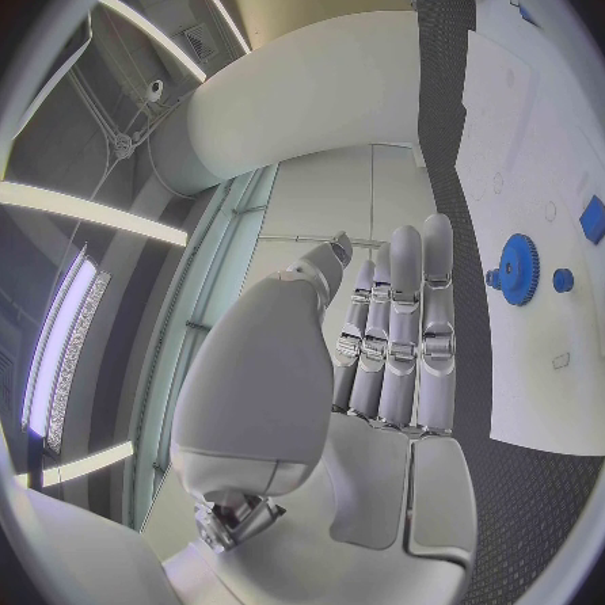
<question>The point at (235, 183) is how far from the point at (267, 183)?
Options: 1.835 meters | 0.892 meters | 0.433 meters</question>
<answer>0.433 meters</answer>
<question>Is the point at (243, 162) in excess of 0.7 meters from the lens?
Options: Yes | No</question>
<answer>Yes</answer>
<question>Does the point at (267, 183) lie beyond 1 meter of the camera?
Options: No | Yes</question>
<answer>Yes</answer>
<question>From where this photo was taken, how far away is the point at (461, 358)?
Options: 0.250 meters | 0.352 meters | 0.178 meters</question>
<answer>0.250 meters</answer>
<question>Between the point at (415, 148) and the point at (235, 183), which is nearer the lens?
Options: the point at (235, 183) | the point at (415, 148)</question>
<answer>the point at (415, 148)</answer>
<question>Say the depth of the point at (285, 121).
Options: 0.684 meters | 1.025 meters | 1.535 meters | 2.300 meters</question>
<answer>1.025 meters</answer>
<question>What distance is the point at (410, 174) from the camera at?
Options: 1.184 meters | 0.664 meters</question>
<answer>1.184 meters</answer>
